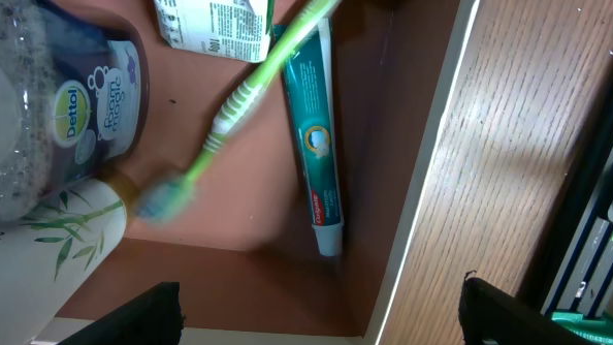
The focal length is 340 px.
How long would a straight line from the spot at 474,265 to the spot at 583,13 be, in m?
0.193

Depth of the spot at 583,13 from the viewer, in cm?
22.1

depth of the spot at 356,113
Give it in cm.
21.7

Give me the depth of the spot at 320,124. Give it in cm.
20.2

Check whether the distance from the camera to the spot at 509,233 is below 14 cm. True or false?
False

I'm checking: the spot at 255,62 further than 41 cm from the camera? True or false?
False

